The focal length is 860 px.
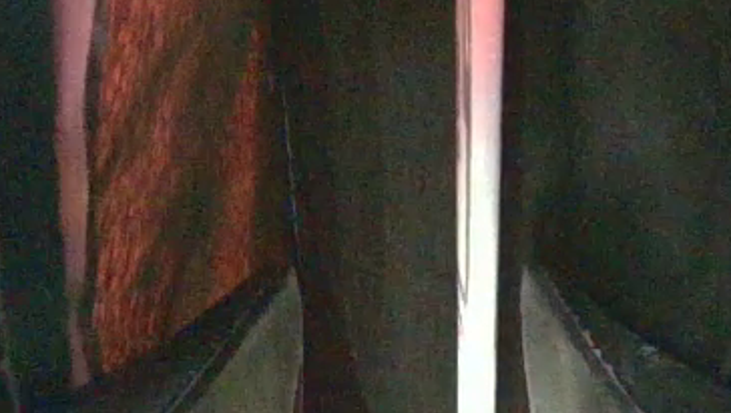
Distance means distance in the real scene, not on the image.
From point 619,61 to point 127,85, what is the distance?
61 millimetres

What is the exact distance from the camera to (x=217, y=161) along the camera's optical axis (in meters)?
0.13

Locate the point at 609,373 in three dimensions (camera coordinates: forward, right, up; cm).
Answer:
(9.4, 2.7, -1.8)

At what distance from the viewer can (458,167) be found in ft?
0.44

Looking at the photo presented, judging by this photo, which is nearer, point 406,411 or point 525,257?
point 525,257

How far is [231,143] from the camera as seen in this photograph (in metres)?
0.13

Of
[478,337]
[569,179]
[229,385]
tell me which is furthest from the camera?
[478,337]

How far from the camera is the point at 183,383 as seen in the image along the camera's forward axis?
0.304 ft

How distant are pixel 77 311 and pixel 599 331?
2.46 inches

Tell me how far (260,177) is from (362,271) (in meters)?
0.03

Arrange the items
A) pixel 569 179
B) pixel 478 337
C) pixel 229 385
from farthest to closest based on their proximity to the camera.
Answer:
pixel 478 337, pixel 569 179, pixel 229 385

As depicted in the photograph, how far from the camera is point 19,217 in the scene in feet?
0.30

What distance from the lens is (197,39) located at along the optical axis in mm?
114

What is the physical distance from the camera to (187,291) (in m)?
0.13

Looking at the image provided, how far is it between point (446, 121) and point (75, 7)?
6.0 cm

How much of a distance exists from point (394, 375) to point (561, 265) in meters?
0.04

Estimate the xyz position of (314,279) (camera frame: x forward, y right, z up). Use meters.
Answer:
(0.155, -0.009, -0.013)

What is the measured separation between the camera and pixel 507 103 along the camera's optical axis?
127mm

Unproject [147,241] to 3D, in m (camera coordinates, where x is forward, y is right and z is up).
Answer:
(0.113, -0.028, -0.004)

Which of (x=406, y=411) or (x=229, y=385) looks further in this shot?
(x=406, y=411)

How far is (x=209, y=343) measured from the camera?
0.345 ft
